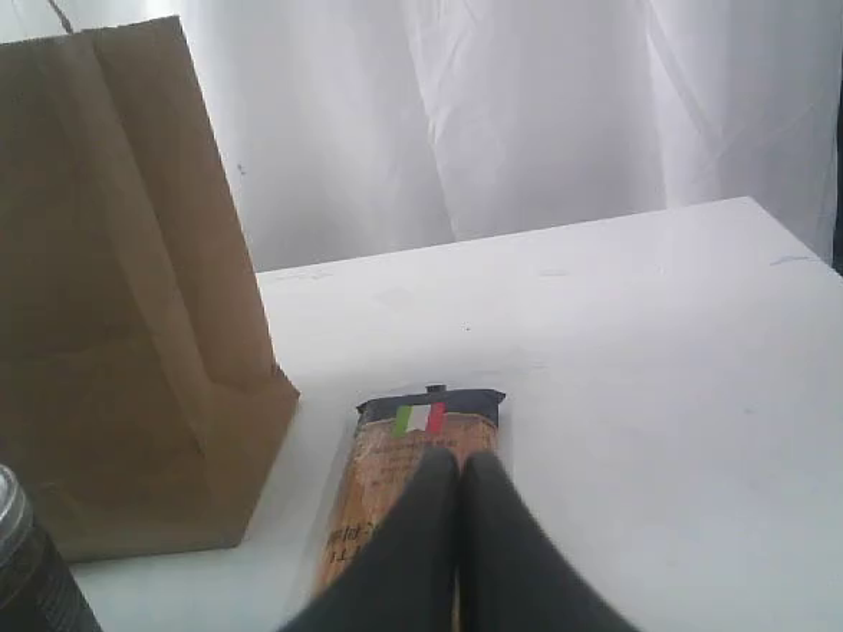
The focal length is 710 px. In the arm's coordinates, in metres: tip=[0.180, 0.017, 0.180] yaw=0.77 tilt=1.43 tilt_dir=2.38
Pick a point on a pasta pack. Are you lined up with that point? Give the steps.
Pasta pack: pixel (410, 447)
Spot straight below the gripper: below the image
Error right in the image ≈ -0.065 m
Error up in the image ≈ 0.237 m
Image right, in the arm's axes = (cos(yaw), sin(yaw)) = (cos(0.77), sin(0.77)) = (0.718, 0.696)
Image up, in the arm's axes = (-sin(yaw), cos(yaw)) = (-0.696, 0.718)
Move = error right × image right + error up × image up = -0.065 × (0.718, 0.696) + 0.237 × (-0.696, 0.718) = (-0.212, 0.125) m
New position = tip + move = (0.180, 0.017) + (-0.212, 0.125) = (-0.032, 0.142) m
Length of the move = √((-0.212)² + 0.125²) = 0.246 m
Lined up (within 0.02 m)? 0.246 ≥ 0.02, so no
